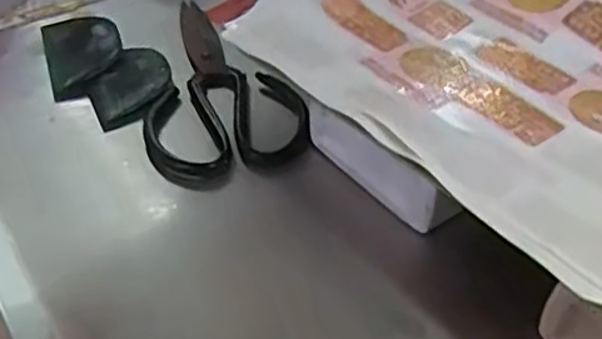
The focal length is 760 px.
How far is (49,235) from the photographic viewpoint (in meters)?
0.458

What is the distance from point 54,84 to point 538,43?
0.322 metres

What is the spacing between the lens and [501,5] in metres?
0.501

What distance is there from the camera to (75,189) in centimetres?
47.0

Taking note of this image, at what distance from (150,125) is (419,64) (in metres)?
0.175

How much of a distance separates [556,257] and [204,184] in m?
0.215

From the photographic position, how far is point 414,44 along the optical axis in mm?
482

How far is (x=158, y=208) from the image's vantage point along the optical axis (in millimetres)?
455

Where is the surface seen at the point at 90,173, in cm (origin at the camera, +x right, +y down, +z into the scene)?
(-13.3, 0.2, 47.6)

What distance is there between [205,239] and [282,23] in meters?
0.145

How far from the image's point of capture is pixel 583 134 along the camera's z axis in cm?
41.8

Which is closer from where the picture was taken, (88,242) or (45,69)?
(88,242)

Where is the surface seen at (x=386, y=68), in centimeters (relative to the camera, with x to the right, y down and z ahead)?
(5.2, -6.2, 46.2)

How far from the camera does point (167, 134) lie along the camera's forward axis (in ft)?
1.620

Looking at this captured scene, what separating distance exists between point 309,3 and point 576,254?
0.240 meters

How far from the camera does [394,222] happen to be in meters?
0.449

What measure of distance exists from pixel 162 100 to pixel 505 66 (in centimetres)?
22.2

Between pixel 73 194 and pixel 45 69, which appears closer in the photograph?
pixel 73 194

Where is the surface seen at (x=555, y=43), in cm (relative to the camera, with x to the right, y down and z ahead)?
(15.9, -7.9, 47.6)

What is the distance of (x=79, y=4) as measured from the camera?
0.592 m
